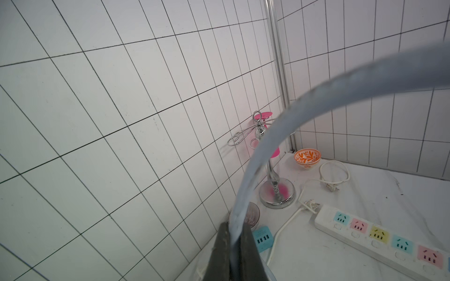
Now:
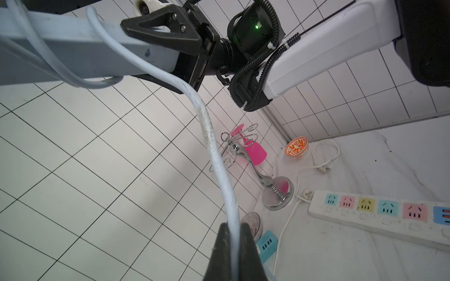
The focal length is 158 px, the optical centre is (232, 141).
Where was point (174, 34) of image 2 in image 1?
moved
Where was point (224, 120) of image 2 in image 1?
[251, 100]
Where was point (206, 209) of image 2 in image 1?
[205, 182]
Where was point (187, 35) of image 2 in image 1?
moved
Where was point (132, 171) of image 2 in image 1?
[148, 106]
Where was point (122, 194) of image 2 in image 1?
[128, 128]
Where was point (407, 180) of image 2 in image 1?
[417, 225]
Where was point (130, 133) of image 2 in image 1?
[160, 61]
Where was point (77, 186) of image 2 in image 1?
[77, 90]
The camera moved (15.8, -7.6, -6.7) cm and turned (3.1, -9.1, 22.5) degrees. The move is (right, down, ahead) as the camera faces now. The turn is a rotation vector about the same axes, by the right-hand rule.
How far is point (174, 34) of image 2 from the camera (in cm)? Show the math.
Same point in image 1: it moved, so can't triangulate
Estimated depth ≈ 18.0 cm
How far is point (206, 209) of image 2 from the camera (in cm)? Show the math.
Same point in image 1: (205, 182)
Lens distortion: small
Corrected for the turn = (205, 182) rotated by (-3.1, 9.1, -22.5) degrees = (249, 193)
Shift in x = 249 - 206 = 43 px
Pixels from centre = 249 - 232 = 17 px
Depth = (focal length × move right - pixels from centre × move ahead) / shift = (158 × 15.8 - 17 × (-6.7)) / 43 = (2496.4 - (-113.9)) / 43 = 2610.3 / 43 = 60.7 cm
